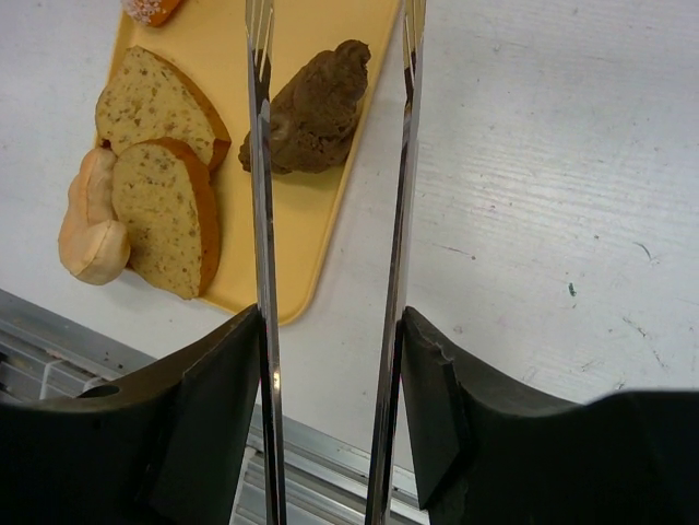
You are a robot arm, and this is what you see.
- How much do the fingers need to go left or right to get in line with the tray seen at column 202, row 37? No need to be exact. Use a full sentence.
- Seen from the wrist camera, the tray is offset from the fingertips by 4 inches to the left.
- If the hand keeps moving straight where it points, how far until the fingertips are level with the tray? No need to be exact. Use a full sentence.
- Counting only the direction the gripper points, the tray is ahead of the jaw tips by 10 inches.
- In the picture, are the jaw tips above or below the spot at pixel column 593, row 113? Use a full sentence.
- In the picture, the jaw tips are below the spot at pixel column 593, row 113.
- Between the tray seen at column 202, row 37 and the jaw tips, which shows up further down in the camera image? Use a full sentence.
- In the camera image, the jaw tips appear further down.
